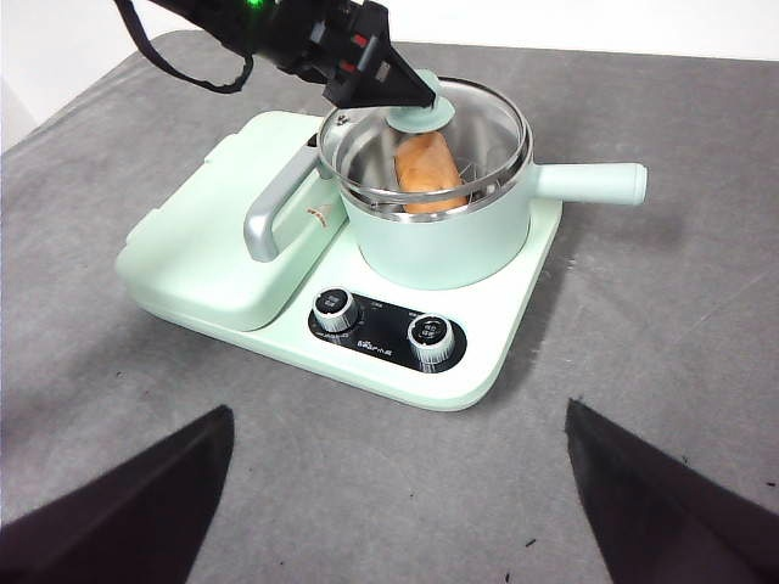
Q1. what in-plane offset gets the end effector aligned with the orange-brown potato at (425,168) in the wrist cam view
In cm, please.
A1. 1.9 cm to the right and 0.8 cm up

Q2. Does the TCP fall short of the orange-brown potato at (425,168) after 20 cm along its heading?
A2. yes

